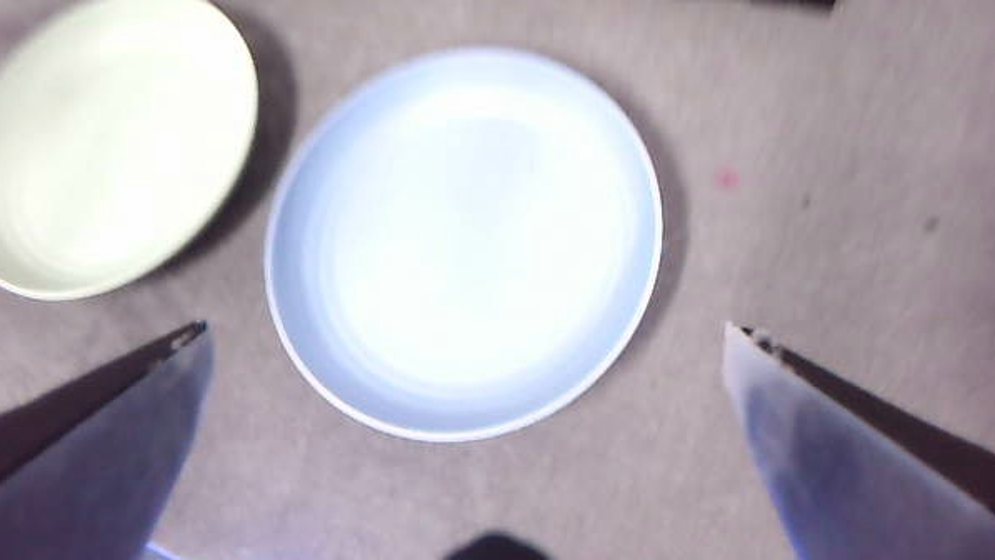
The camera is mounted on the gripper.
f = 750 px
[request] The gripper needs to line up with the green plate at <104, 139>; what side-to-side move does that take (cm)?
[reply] 23.6 cm to the left.
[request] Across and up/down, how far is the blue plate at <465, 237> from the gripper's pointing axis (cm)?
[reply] 1.0 cm to the left and 8.7 cm down.
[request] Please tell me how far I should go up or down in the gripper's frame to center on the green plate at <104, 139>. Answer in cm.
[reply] 6.3 cm down.
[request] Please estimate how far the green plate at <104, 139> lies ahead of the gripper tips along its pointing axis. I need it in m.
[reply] 0.334 m.
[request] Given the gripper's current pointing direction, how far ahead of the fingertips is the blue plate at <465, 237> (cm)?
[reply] 23.8 cm.
